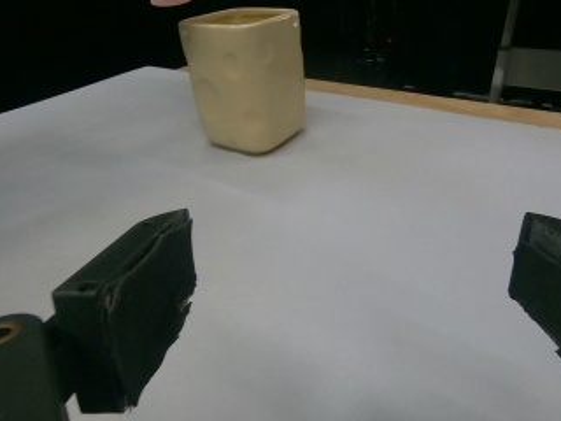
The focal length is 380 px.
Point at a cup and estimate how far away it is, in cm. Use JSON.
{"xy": [244, 78], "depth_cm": 30.2}
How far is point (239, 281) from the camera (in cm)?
22.3
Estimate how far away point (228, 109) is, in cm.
32.6
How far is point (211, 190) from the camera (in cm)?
30.7
